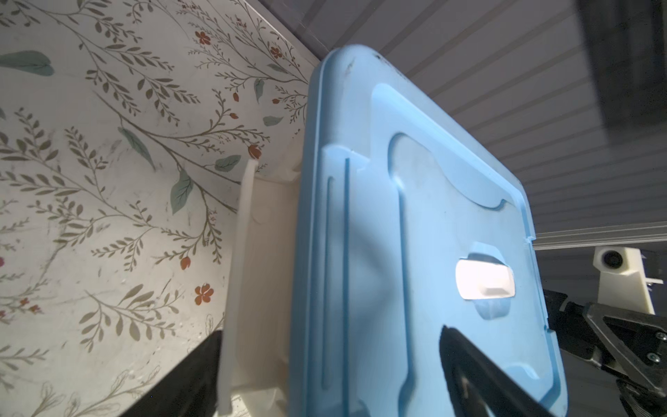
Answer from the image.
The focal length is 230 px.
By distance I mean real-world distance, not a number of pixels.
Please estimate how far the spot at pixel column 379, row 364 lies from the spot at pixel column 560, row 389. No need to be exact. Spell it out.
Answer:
twenty-seven centimetres
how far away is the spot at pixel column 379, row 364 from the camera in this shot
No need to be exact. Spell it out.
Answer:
ten centimetres
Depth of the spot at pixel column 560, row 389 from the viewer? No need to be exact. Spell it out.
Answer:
twenty-three centimetres
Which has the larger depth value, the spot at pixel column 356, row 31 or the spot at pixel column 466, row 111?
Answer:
the spot at pixel column 466, row 111
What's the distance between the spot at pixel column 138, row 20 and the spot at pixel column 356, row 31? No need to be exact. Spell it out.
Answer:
twenty-seven centimetres
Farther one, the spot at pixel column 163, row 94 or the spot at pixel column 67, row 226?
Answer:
the spot at pixel column 163, row 94
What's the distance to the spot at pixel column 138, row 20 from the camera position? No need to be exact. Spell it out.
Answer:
twenty-two centimetres
